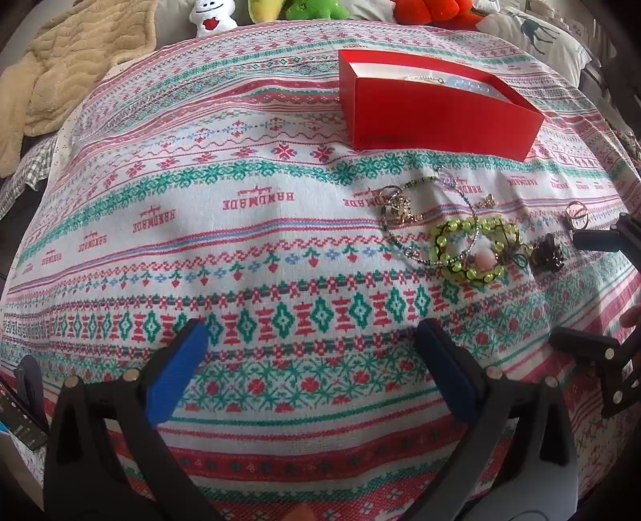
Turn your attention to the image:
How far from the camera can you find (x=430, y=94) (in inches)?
4.93

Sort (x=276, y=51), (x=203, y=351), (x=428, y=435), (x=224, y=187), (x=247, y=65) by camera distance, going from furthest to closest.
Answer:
(x=276, y=51)
(x=247, y=65)
(x=224, y=187)
(x=203, y=351)
(x=428, y=435)

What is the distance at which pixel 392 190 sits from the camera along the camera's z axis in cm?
14.7

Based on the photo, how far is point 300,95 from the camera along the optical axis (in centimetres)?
21.5

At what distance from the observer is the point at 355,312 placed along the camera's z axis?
0.347 ft

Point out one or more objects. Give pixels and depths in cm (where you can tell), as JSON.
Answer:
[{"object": "beige blanket", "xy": [67, 72]}, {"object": "gold ring", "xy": [577, 212]}, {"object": "patterned bedspread", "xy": [240, 200], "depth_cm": 13.6}, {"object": "green bead bracelet", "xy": [476, 249]}, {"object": "thin chain necklace", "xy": [424, 209]}]

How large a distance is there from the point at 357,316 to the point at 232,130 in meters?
0.161

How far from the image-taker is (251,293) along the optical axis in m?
0.114

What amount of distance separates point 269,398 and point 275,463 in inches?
1.10

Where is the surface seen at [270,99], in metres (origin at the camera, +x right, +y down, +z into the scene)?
(-0.038, -0.148, 0.204)

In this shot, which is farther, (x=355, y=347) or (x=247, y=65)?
(x=247, y=65)

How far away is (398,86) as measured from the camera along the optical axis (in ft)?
0.406

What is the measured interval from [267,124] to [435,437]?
0.219 m

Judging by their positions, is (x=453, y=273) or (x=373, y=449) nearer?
(x=373, y=449)

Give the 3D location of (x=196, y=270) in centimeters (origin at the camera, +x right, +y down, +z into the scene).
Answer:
(-6.0, 0.9, 12.1)

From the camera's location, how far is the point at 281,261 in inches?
4.71

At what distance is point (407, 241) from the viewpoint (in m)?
0.127
